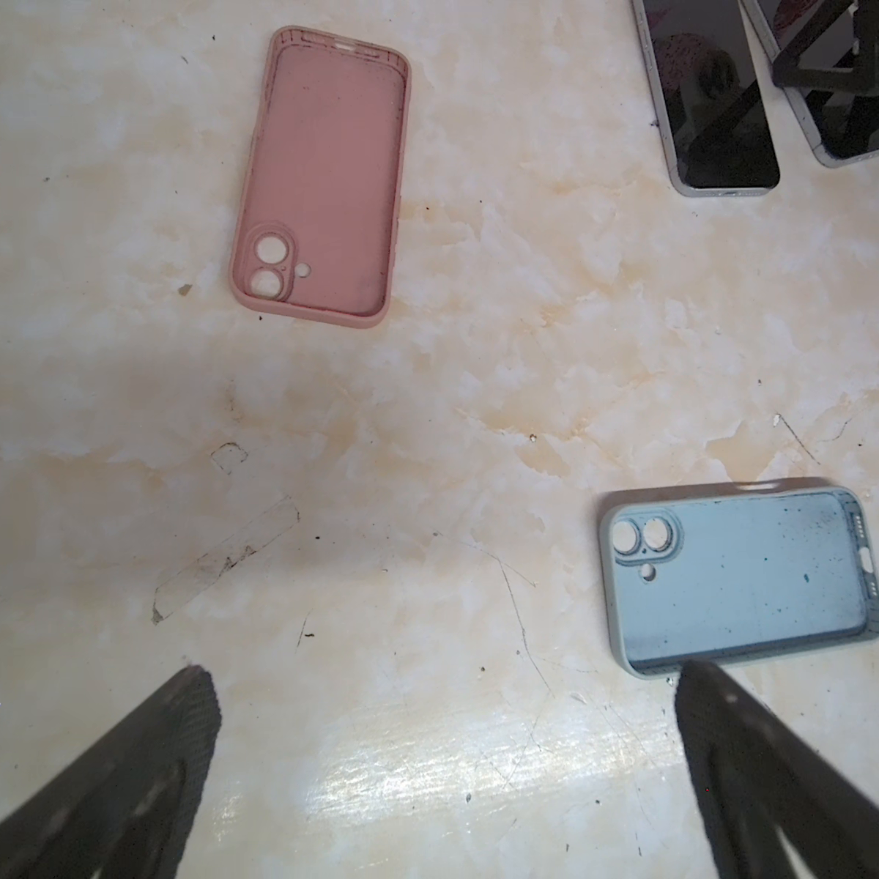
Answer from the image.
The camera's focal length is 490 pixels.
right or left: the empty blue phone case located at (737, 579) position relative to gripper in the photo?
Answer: right
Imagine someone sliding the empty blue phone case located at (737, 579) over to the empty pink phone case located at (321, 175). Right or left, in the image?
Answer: left
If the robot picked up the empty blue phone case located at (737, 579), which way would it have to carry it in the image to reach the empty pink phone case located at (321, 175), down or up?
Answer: up
